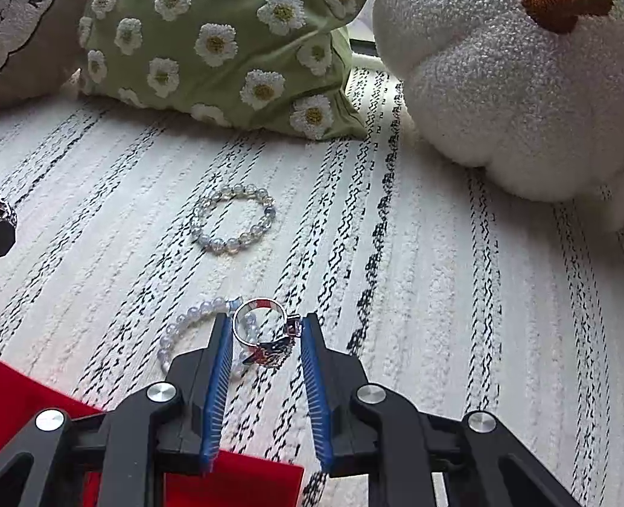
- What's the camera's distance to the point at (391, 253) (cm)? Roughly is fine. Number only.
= 30
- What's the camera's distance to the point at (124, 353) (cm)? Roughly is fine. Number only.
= 23
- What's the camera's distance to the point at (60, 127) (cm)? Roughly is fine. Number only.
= 39
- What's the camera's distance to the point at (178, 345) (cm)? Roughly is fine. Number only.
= 24
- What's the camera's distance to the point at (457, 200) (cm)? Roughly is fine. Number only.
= 34
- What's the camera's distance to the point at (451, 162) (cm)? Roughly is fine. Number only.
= 37
